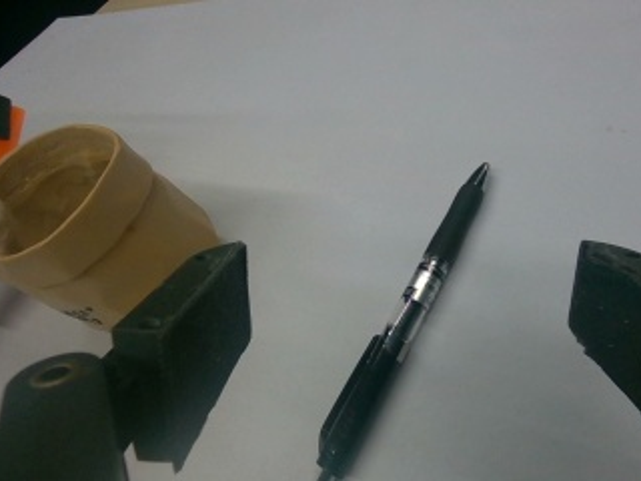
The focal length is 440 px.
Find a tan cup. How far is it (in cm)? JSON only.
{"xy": [109, 227], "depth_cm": 15.6}
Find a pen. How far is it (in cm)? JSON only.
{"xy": [353, 411], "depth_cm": 14.7}
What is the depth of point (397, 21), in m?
0.295
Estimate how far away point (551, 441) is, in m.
0.132
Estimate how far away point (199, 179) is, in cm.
26.4
